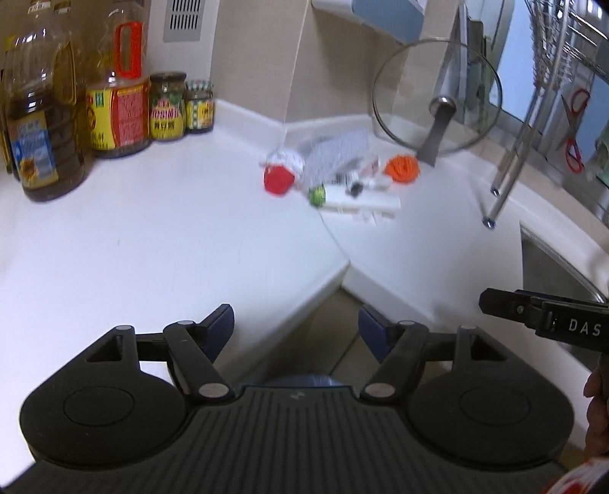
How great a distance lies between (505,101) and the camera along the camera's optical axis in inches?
24.71

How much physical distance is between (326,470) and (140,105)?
48.2 centimetres

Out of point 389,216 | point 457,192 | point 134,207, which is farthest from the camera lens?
point 457,192

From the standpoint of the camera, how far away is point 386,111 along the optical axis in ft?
2.298

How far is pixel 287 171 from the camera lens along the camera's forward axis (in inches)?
14.34

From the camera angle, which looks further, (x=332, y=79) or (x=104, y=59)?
(x=332, y=79)

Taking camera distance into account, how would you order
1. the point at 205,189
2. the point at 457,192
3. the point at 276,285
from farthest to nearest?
the point at 457,192, the point at 205,189, the point at 276,285

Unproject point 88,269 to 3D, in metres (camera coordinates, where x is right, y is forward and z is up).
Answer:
(-0.203, 0.222, -0.026)

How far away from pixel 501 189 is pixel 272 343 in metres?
0.713

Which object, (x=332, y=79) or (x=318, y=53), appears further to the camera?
(x=332, y=79)

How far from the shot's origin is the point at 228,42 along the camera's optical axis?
0.427 metres

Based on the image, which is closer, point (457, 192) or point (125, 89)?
point (125, 89)

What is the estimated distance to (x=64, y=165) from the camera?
275mm

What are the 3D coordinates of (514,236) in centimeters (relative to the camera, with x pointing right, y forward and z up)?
(44.1, 44.8, 1.1)

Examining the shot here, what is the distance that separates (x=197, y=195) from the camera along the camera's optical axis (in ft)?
1.130

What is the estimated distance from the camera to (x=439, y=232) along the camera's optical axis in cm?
38.5

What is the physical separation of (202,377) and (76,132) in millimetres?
407

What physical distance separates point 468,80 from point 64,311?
0.926 meters

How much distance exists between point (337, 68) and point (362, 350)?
1.570 feet

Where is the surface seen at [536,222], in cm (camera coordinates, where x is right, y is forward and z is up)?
(62.9, 54.2, 5.0)

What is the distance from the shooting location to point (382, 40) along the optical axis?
19.25 inches

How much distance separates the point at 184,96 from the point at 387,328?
0.492 meters

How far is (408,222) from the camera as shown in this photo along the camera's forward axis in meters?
0.387
